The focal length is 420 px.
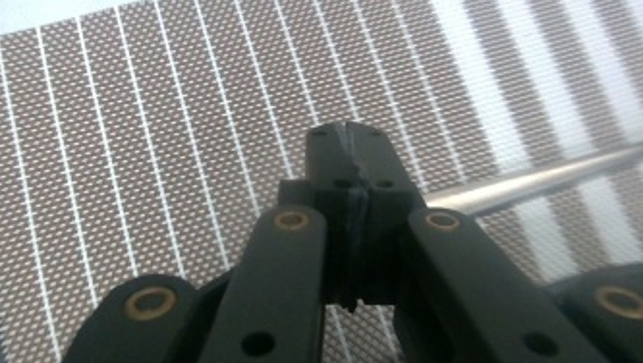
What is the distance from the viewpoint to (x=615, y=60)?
0.147 meters

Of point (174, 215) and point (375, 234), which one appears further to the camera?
point (174, 215)

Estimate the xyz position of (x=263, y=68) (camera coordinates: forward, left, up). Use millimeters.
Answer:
(138, 19, 37)

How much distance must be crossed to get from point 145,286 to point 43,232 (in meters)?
0.078

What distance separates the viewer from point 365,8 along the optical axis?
14.6 centimetres

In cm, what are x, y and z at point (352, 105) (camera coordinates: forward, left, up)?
(13.7, -1.0, 2.4)

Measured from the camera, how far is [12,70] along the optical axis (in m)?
0.132

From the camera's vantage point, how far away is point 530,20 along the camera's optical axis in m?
0.149

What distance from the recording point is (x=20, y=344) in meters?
0.114

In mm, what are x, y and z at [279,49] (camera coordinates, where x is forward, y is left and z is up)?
(140, 14, 43)

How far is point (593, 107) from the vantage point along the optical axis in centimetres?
14.2

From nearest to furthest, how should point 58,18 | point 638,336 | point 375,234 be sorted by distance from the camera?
point 638,336
point 375,234
point 58,18

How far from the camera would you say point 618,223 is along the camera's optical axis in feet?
0.436

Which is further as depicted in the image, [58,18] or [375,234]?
[58,18]

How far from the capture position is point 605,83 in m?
0.145

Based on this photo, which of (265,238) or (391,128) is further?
(391,128)

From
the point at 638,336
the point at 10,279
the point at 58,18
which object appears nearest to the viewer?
the point at 638,336

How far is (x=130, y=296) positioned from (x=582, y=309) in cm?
6.8

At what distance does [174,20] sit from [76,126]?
0.047 metres

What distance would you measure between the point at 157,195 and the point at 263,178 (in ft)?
0.106

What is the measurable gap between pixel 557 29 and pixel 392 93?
0.210 feet

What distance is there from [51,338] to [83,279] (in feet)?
0.060

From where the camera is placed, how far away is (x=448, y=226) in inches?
3.11
